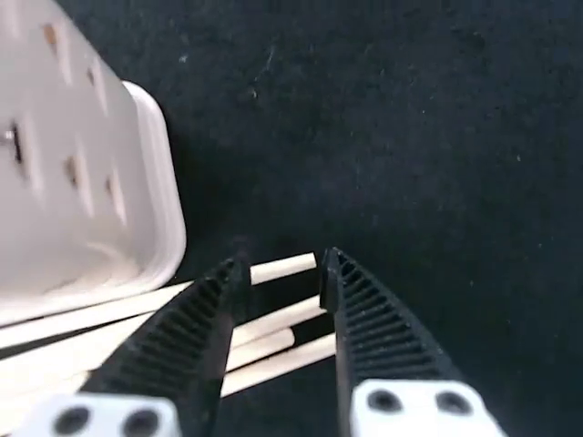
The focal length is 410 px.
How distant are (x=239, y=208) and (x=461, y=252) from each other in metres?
0.076

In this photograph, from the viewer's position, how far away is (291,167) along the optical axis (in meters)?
0.143

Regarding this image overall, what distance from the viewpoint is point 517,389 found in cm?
13.0

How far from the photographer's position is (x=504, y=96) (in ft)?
0.469

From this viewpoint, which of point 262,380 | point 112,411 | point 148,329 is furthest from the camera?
point 262,380

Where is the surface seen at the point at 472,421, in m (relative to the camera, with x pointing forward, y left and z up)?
(0.073, -0.033, -0.037)

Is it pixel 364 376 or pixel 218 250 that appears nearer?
pixel 364 376

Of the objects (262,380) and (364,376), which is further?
(262,380)

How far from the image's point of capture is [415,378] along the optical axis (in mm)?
84

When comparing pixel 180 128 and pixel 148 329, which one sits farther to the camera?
pixel 180 128

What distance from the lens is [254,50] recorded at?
0.495 ft

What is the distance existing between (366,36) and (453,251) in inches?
3.17

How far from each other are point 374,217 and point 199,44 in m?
0.090

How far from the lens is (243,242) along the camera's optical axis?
14.3 centimetres

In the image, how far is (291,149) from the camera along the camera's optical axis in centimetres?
14.4

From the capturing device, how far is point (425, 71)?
14.5 cm

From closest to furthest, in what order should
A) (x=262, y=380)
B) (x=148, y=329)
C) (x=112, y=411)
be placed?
(x=112, y=411)
(x=148, y=329)
(x=262, y=380)

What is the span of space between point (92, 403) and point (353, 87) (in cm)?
12.2

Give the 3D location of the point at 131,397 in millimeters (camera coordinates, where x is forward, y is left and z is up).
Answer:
(78, 29, -35)

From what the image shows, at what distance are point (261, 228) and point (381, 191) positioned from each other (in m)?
0.042

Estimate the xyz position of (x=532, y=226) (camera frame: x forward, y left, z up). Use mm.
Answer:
(138, -82, -5)

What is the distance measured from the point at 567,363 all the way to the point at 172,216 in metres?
0.137

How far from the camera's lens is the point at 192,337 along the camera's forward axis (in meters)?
0.095
